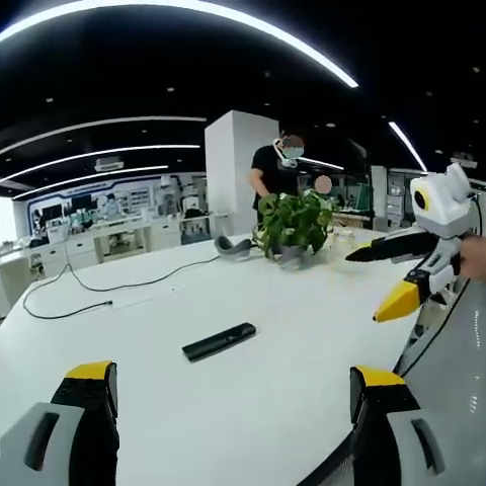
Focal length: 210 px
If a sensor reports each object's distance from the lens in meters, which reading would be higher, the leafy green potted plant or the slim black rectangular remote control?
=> The leafy green potted plant.
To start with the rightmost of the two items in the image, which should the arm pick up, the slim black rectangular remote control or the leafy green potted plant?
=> The leafy green potted plant.
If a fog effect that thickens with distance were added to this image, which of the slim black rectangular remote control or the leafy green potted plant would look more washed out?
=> The leafy green potted plant.
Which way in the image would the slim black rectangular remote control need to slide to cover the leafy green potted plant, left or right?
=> Right.
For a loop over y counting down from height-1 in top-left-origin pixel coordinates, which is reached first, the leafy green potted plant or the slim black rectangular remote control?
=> The slim black rectangular remote control.
